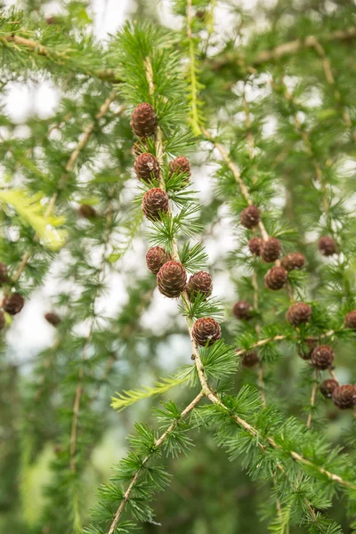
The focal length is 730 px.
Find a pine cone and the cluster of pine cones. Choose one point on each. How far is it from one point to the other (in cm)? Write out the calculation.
Pine cone: pixel (172, 279), depth ≈ 52.9 cm
Cluster of pine cones: pixel (155, 213), depth ≈ 55.5 cm
Difference across the image ≈ 5.1 cm
Depth difference = 55.5 − 52.9 = 2.6 cm
Distance = √(difference across the image² + depth difference²) = √(5.1² + 2.6²) = 5.7 cm
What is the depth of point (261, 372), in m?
0.697
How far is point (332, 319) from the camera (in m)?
0.656
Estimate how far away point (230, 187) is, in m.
0.700
